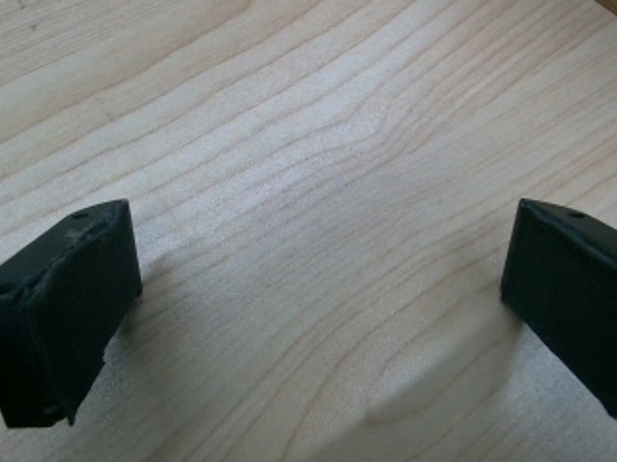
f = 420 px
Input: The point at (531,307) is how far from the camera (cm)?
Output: About 8.4 centimeters.
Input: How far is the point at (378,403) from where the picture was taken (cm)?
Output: 8.9 centimeters from the camera.
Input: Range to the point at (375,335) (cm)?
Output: About 9.5 centimeters from the camera.
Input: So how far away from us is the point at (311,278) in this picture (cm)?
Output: I'd estimate 9.9 centimeters.
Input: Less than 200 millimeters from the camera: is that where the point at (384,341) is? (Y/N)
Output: Y.
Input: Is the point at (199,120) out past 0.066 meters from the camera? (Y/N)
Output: Y.
